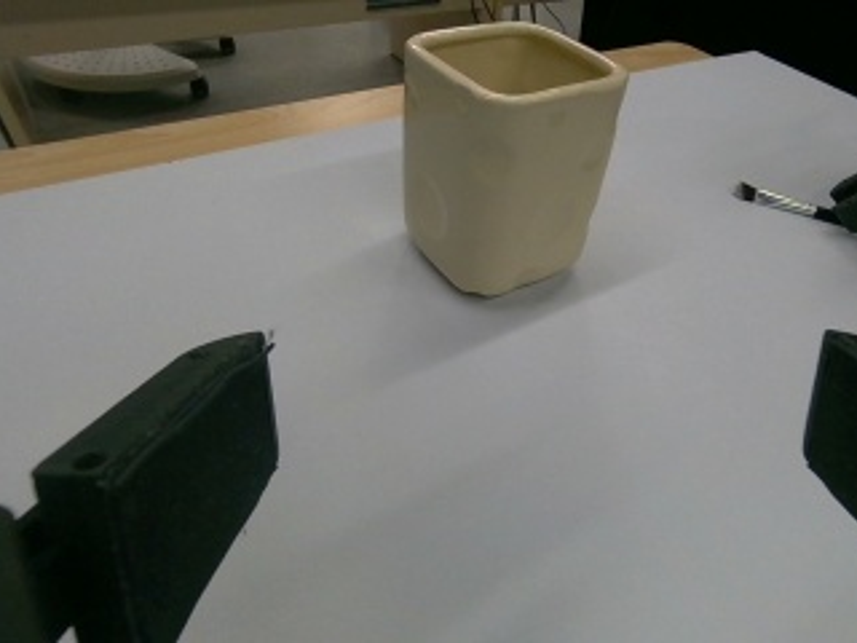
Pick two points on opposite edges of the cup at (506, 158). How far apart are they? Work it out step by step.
Actual span ≈ 9.7 cm
Edge pixels: (406, 157), (609, 161)
Span in the image = √((609 - 406)² + (161 - 157)²) = 203 px
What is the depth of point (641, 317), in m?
0.303
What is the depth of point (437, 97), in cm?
24.4
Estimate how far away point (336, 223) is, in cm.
33.8
